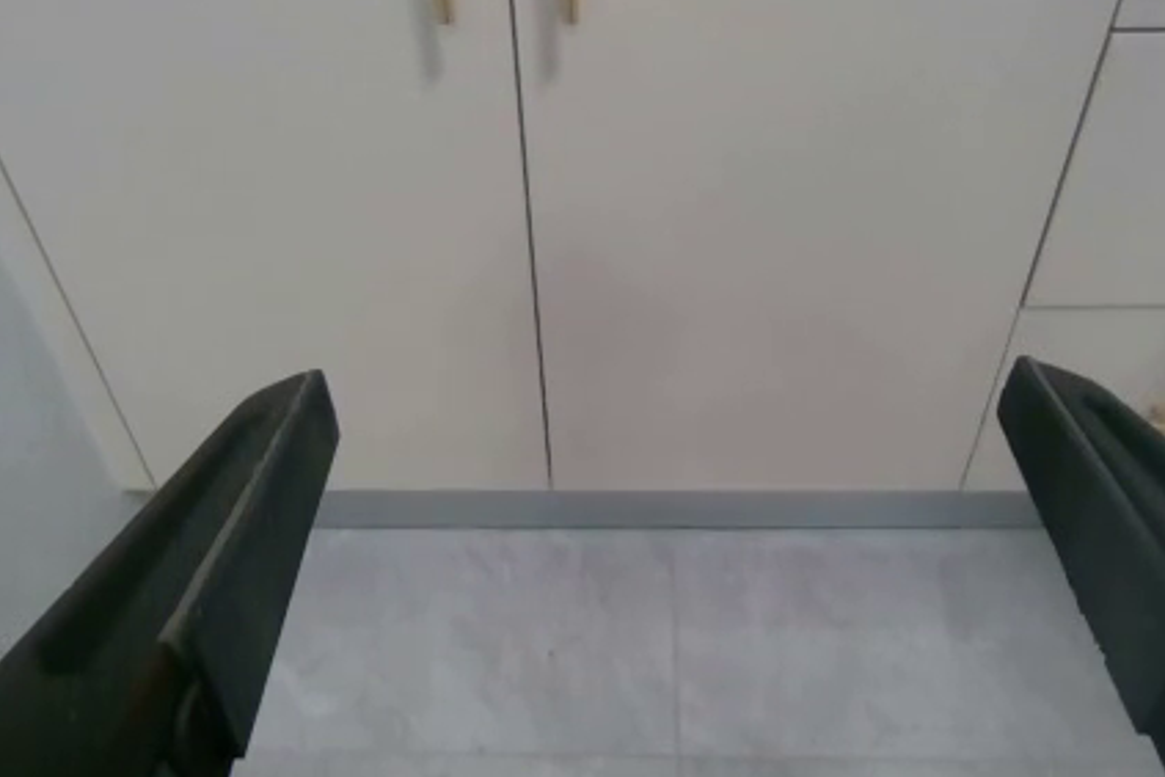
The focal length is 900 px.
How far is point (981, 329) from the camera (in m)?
0.777
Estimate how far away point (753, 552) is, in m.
0.994
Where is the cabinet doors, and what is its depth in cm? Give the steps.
Position in the image: (800, 205)
Edges: (532, 208), (1047, 208)
Size in pixels = 1047 - 532 = 515 px
True size ~ 40.5 cm
Depth = focal length * true size / size in pixels = 900 * 40.5 / 515 = 70.8 cm
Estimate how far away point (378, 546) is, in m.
1.002
